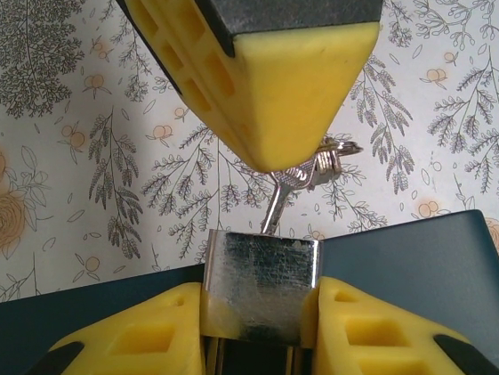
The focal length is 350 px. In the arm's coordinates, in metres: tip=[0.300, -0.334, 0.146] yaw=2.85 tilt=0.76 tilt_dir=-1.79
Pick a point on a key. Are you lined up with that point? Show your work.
Key: at (275, 210)
Where the gripper would land if lowered straight down: (257, 300)
Gap right in the image ≈ 0.005 m
Gap up in the image ≈ 0.025 m
Image right, in the arm's axes = (cos(yaw), sin(yaw)) = (cos(2.85), sin(2.85)) = (-0.958, 0.287)
Image up, in the arm's axes = (-sin(yaw), cos(yaw)) = (-0.287, -0.958)
Move = gap right · image right + gap up · image up = 0.005 · (-0.958, 0.287) + 0.025 · (-0.287, -0.958) = (-0.012, -0.023) m
New position = tip + move = (0.300, -0.334) + (-0.012, -0.023) = (0.288, -0.357) m
Length of the move = √((-0.012)² + (-0.023)²) = 0.026 m
Lined up (within 0.02 m)? 0.026 ≥ 0.02, so no
